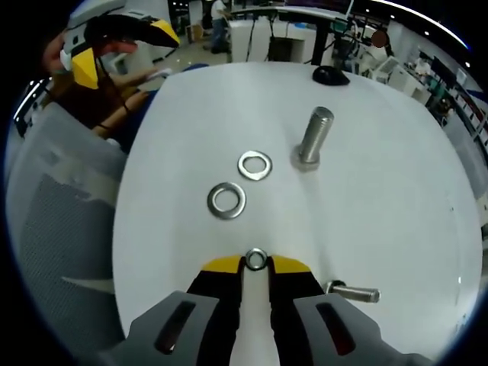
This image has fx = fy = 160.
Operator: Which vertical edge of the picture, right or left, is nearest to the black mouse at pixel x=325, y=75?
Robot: right
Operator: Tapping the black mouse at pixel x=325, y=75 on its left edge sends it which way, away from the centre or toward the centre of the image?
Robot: away from the centre
